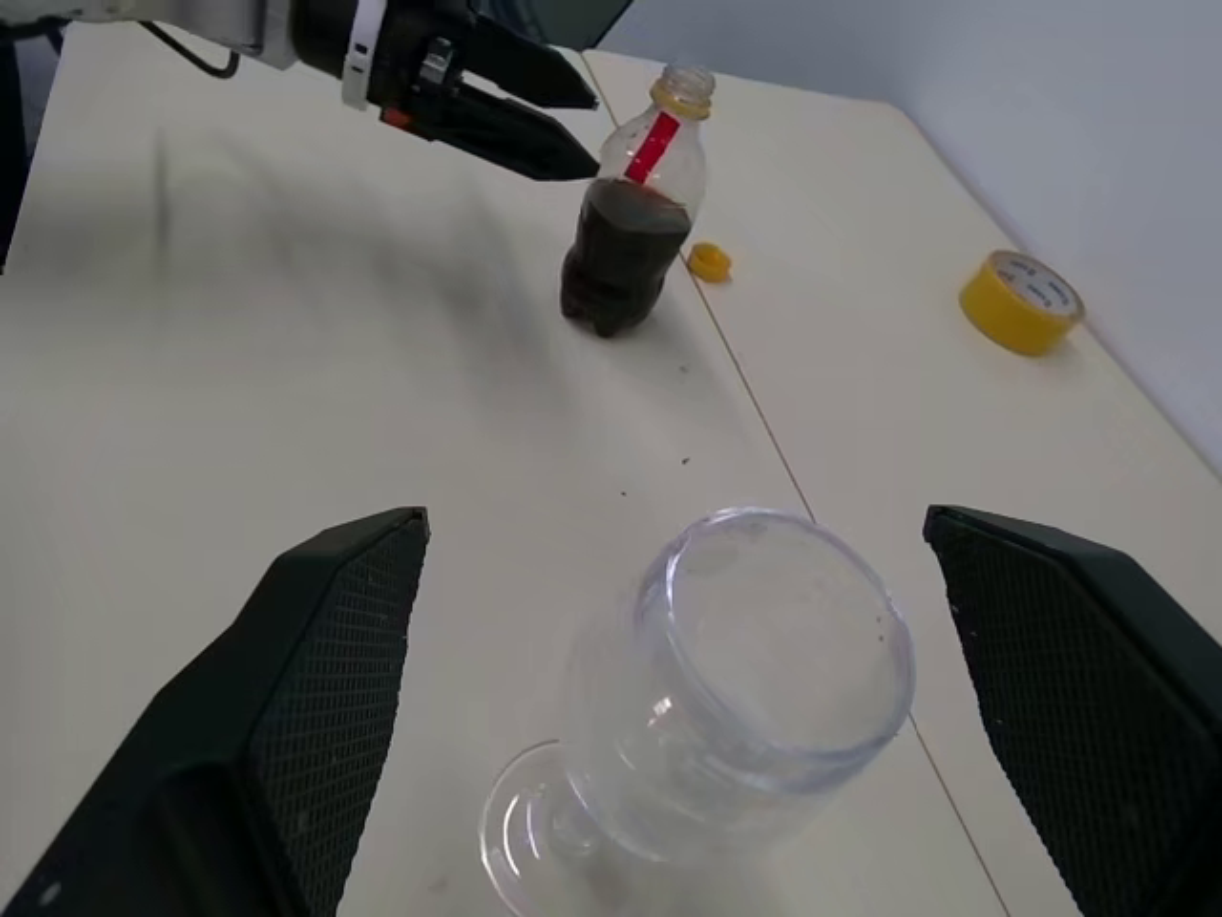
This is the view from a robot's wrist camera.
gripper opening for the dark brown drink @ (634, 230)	5.6 cm
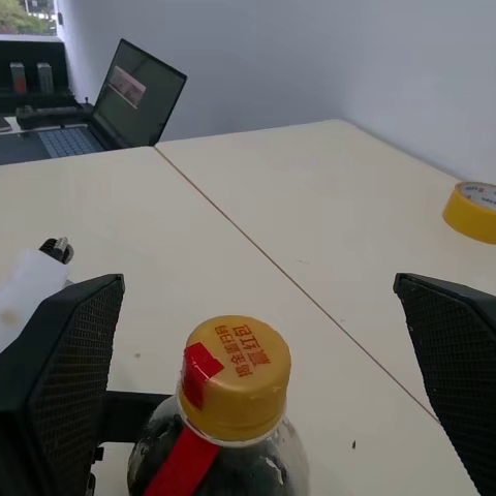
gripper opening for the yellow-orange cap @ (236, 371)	2.8 cm
